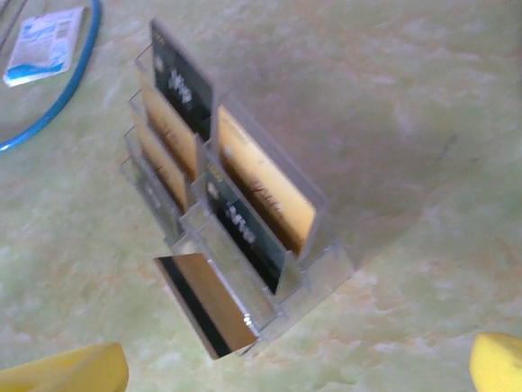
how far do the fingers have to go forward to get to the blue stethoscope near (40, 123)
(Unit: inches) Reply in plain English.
Moving straight along its axis, the tool tip reaches the level of the blue stethoscope near (40, 123) after 13.0 inches.

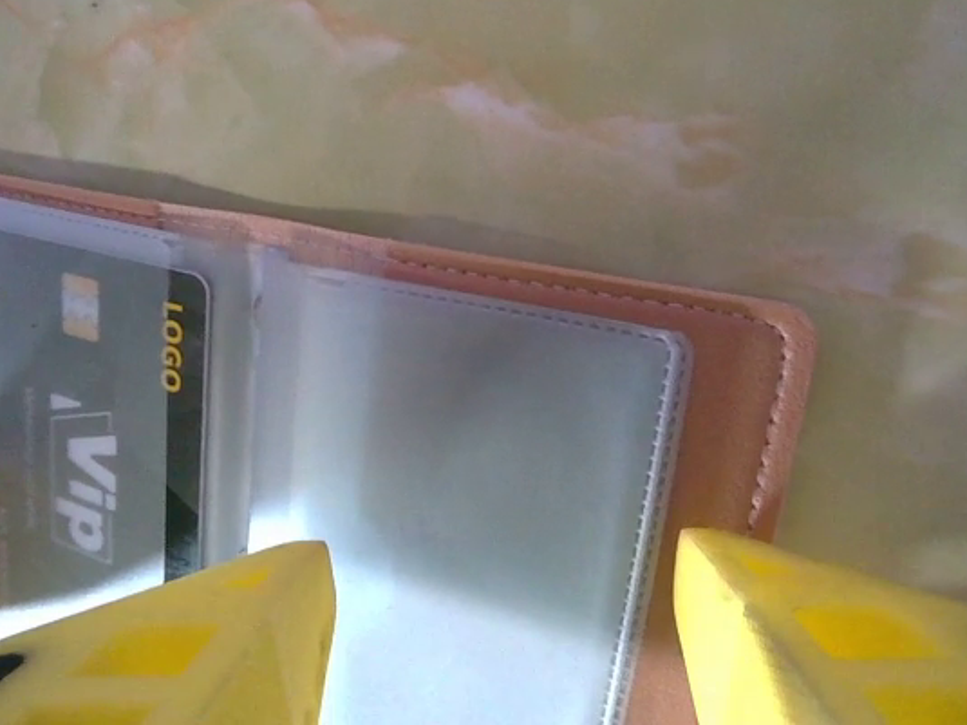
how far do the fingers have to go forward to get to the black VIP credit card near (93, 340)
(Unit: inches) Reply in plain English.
Moving straight along its axis, the tool tip reaches the level of the black VIP credit card near (93, 340) after 1.6 inches.

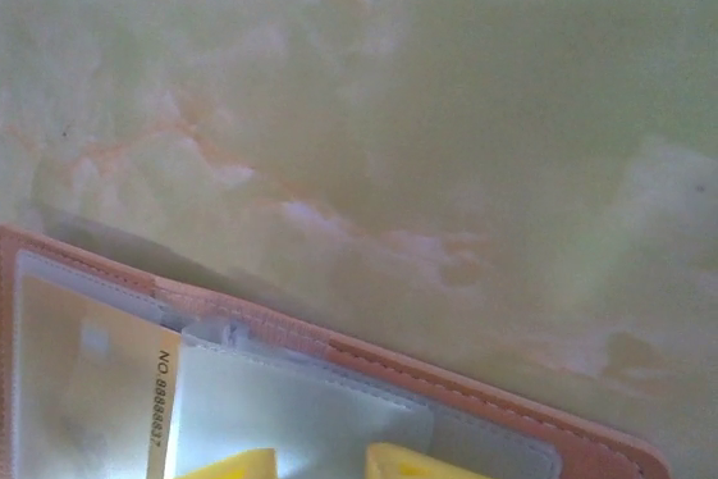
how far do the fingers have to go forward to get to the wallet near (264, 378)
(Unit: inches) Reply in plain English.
Moving straight along its axis, the tool tip reaches the level of the wallet near (264, 378) after 0.5 inches.

